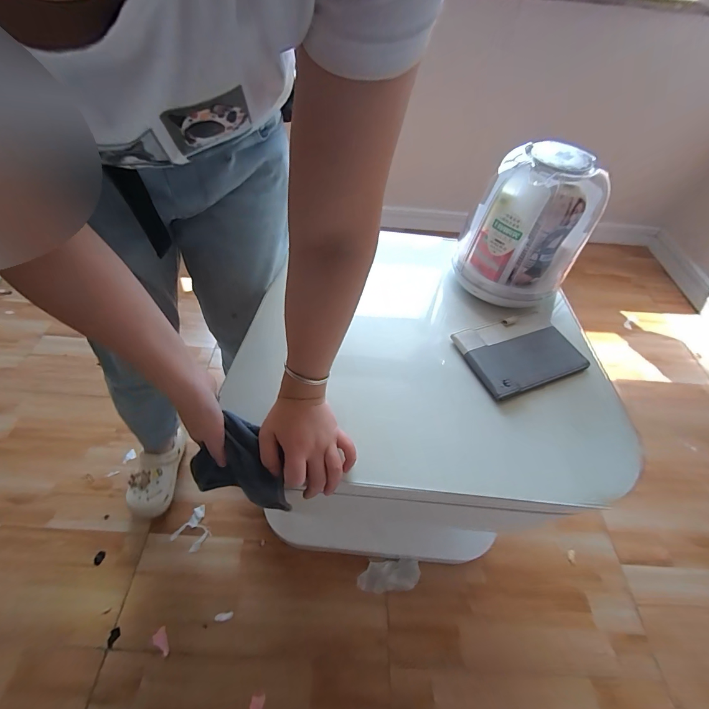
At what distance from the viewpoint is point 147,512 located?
792 mm

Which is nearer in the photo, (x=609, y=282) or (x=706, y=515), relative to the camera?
(x=706, y=515)

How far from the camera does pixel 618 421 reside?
486mm

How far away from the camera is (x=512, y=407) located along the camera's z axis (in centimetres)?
50.1

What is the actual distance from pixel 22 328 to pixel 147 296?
48.03 inches

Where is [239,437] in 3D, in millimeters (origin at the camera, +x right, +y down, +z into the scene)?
(-143, 104, 428)

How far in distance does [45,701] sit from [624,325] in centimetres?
189.6

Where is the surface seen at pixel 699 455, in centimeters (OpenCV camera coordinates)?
(100.4, 29.5, 103.9)

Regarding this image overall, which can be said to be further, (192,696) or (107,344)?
(192,696)

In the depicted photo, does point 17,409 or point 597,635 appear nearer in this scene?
point 597,635

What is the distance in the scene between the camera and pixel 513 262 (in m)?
0.553

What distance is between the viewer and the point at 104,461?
0.919m

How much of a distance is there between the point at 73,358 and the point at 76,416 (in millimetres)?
234

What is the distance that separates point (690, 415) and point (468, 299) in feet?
3.294

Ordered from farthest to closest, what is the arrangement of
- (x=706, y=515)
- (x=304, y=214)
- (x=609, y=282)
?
(x=609, y=282), (x=706, y=515), (x=304, y=214)

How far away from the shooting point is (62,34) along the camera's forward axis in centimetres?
15.4

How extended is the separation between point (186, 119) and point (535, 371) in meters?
0.531

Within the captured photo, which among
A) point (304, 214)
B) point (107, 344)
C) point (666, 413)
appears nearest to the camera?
point (304, 214)

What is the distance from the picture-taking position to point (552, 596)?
2.659ft

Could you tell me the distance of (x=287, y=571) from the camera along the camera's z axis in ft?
2.671

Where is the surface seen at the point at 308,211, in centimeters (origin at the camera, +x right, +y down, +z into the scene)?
(-4.0, -12.2, 30.0)

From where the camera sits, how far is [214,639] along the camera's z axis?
2.347 feet

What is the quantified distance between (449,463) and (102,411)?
97.8 cm
